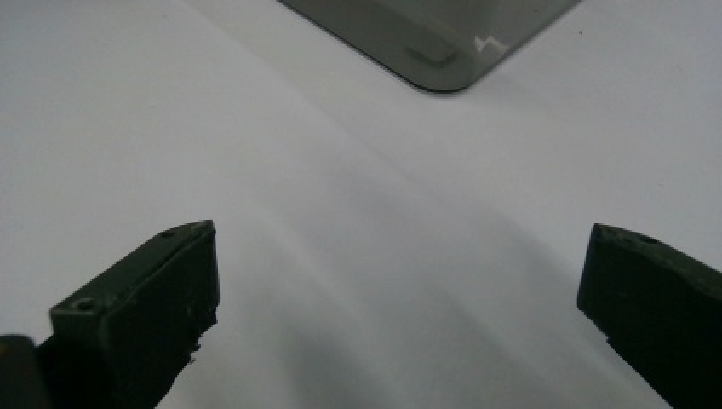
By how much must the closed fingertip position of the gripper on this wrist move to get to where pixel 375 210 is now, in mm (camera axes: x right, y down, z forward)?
(-3, -4, 31)

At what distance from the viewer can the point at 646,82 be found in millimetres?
186

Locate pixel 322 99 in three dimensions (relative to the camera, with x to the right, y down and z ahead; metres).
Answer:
(-0.018, -0.049, 0.174)

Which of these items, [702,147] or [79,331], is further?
[702,147]

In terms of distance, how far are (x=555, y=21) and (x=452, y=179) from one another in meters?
0.137

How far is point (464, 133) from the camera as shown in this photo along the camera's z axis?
0.540ft

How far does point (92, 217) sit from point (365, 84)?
129 millimetres

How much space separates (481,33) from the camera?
201mm

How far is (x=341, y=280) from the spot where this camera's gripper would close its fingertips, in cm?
3.0

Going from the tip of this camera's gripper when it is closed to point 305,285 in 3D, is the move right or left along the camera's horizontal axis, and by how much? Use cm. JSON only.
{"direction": "left", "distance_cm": 2.8}

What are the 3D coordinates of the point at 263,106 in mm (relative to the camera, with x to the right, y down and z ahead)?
(-45, -45, 172)

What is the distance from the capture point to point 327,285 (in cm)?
12.8

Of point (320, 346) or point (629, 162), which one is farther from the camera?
point (629, 162)

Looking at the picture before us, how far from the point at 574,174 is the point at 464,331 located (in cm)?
8.4

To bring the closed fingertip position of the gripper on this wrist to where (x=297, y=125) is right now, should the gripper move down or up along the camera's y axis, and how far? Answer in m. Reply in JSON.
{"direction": "up", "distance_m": 0.042}

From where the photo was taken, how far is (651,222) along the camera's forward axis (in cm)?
14.2

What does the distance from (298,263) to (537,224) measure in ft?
0.298

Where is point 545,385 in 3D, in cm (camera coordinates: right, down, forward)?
(5.6, 5.5, 11.2)

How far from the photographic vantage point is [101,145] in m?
0.160

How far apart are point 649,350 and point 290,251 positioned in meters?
0.103

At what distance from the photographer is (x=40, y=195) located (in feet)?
0.480

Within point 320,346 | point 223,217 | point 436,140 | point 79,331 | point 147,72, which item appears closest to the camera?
point 79,331

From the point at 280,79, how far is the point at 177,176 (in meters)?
0.068

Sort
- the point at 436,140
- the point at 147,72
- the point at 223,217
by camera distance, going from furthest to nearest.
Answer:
1. the point at 147,72
2. the point at 436,140
3. the point at 223,217

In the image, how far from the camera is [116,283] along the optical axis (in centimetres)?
6.1

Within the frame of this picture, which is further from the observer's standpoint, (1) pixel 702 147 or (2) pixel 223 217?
(1) pixel 702 147

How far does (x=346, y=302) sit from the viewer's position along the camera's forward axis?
125 mm
